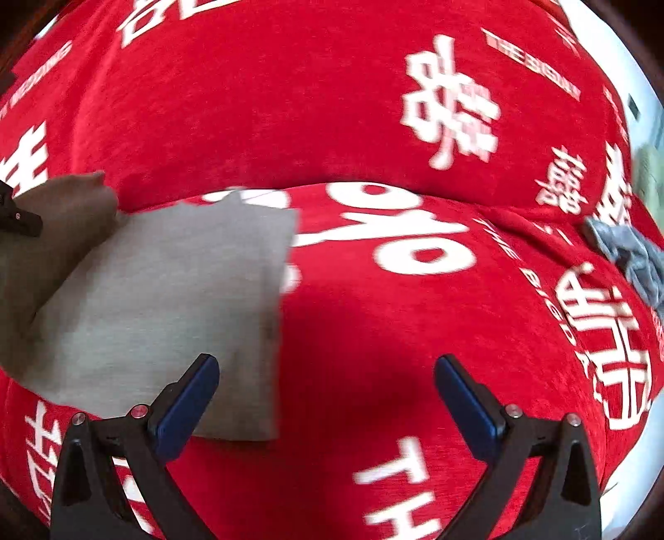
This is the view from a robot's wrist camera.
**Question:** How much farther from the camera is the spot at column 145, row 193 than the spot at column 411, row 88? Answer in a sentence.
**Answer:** The depth offset of the spot at column 145, row 193 relative to the spot at column 411, row 88 is 5.6 centimetres.

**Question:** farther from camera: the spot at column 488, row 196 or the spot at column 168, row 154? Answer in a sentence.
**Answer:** Between the spot at column 488, row 196 and the spot at column 168, row 154, the more distant from the lens is the spot at column 488, row 196.

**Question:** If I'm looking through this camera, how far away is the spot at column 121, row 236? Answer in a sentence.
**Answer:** The spot at column 121, row 236 is at a depth of 26.7 centimetres.

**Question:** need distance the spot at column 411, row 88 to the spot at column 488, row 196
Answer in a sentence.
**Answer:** The spot at column 411, row 88 and the spot at column 488, row 196 are 23.2 centimetres apart.

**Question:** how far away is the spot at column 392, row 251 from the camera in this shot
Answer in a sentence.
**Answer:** From where the picture was taken, the spot at column 392, row 251 is about 25.7 centimetres away.

